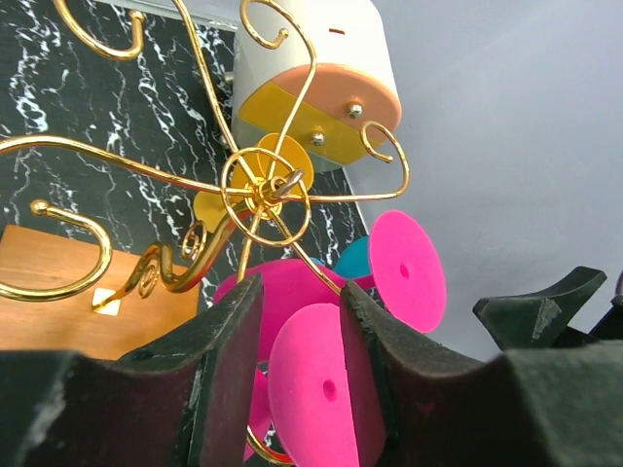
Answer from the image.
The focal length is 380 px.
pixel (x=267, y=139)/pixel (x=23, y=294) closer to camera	pixel (x=23, y=294)
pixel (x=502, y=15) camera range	0.60 m
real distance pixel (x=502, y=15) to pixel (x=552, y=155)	0.24 m
